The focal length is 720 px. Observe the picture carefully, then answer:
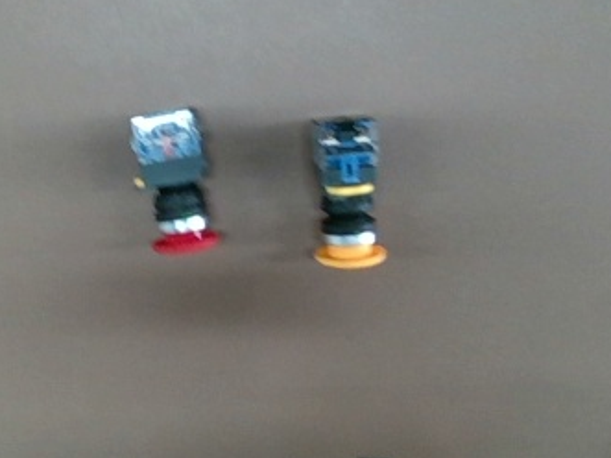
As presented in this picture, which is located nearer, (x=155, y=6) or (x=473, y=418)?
(x=155, y=6)

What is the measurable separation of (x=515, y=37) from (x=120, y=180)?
0.233 metres

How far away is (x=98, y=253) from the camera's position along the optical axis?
1.365 feet

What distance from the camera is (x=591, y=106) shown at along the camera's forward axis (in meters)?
0.419

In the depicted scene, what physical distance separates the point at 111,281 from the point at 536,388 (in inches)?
10.46

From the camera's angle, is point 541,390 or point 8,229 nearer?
point 8,229

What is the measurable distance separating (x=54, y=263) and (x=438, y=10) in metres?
0.263

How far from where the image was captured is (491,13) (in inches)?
15.83

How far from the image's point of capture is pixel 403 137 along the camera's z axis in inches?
16.32

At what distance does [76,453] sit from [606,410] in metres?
0.331

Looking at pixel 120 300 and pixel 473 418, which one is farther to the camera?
pixel 473 418

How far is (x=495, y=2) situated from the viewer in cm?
40.1

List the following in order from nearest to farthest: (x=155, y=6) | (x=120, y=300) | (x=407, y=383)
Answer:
(x=155, y=6)
(x=120, y=300)
(x=407, y=383)

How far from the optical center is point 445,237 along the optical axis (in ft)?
1.413

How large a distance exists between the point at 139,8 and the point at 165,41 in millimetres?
23

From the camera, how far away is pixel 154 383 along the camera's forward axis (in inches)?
17.28

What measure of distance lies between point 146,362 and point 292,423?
9.9 centimetres

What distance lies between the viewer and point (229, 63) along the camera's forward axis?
0.396 meters

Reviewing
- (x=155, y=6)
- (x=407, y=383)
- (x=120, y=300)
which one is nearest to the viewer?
(x=155, y=6)

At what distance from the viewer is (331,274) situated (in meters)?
0.431

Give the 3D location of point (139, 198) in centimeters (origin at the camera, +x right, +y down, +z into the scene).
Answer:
(-9.8, -1.8, 41.0)

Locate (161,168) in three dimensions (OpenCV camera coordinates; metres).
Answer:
(-0.078, -0.032, 0.379)

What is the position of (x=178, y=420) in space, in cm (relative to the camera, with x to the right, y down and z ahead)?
(-8.1, 12.1, 44.6)
